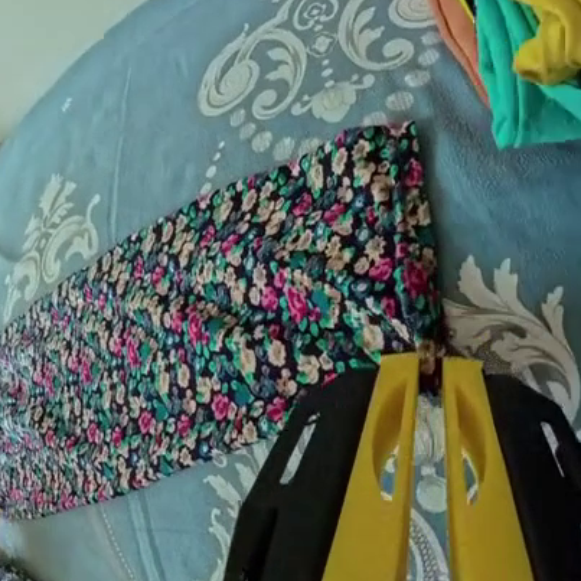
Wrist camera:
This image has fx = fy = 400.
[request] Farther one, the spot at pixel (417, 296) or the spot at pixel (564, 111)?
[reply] spot at pixel (417, 296)
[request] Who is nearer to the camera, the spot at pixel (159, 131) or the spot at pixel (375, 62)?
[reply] spot at pixel (375, 62)
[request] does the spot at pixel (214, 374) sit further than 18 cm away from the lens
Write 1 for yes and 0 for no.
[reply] 1
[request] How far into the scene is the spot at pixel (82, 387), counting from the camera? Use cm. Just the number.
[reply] 36.5
